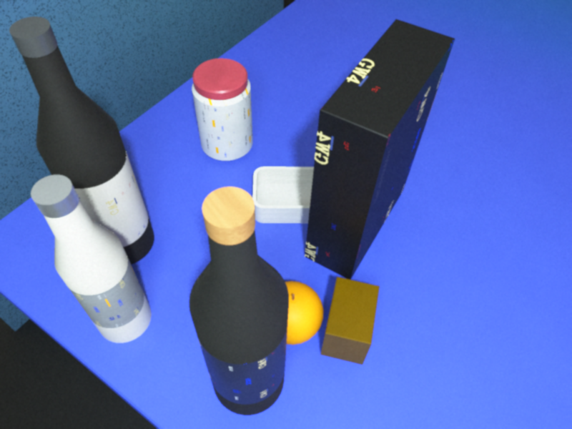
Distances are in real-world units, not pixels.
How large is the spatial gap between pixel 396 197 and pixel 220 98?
0.858ft

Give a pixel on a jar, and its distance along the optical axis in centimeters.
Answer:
(223, 109), 62.1 centimeters

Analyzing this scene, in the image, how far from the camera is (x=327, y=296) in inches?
22.82

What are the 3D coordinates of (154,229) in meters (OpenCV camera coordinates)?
(-0.171, 0.019, 0.632)

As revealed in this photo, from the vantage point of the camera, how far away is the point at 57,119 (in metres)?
0.43

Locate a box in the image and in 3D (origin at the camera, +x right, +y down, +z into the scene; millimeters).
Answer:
(371, 143), at (73, -61, 413)

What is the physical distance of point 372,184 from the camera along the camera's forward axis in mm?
449

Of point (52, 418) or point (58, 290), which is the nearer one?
point (58, 290)

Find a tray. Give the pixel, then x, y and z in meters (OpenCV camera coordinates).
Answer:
(282, 192), at (-0.004, -0.030, 0.669)

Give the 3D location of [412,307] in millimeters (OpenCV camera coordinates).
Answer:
(149, 110, 573)

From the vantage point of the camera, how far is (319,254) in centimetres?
58.9

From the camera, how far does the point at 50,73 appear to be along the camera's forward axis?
397 mm

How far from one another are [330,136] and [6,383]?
107.2 centimetres

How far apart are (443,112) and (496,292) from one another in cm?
32.0

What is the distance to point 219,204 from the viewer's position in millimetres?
279

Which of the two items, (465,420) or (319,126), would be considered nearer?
(319,126)

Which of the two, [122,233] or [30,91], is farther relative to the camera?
[30,91]

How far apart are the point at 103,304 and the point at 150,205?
21.3 centimetres

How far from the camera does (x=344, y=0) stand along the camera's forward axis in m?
0.97

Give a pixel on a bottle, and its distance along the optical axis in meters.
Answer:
(239,308), 0.330 meters

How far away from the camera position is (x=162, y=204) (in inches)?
25.81
